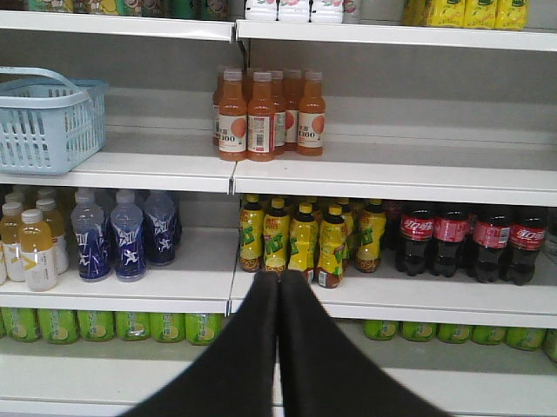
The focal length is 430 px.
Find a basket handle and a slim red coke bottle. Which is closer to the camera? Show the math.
Basket handle: at (45, 74), depth ≈ 77.0 cm
Slim red coke bottle: at (416, 221), depth ≈ 106.2 cm
Depths: 77.0 < 106.2
Answer: basket handle
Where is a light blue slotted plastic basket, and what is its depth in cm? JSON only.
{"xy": [50, 115], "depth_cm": 78.9}
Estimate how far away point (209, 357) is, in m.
0.08
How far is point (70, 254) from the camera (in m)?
1.12
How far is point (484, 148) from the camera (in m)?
1.17
